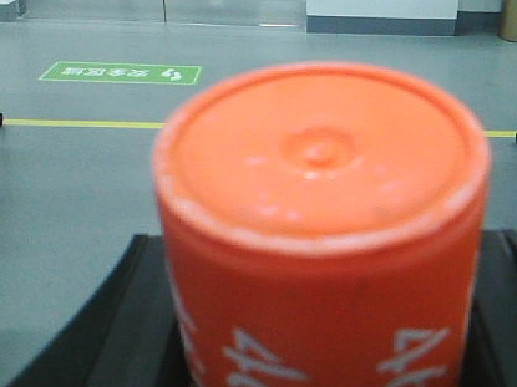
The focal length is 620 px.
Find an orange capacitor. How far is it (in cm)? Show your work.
Pixel: (319, 202)
Edge pixels: (163, 243), (480, 243)
Size in the image = 480 - 163 = 317 px
True size ≈ 3.9 cm
Depth = focal length · true size / size in the image = 620 · 3.9 / 317 = 7.6 cm
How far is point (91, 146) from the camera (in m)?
2.414
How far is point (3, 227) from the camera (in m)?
1.903
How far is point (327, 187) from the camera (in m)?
0.075
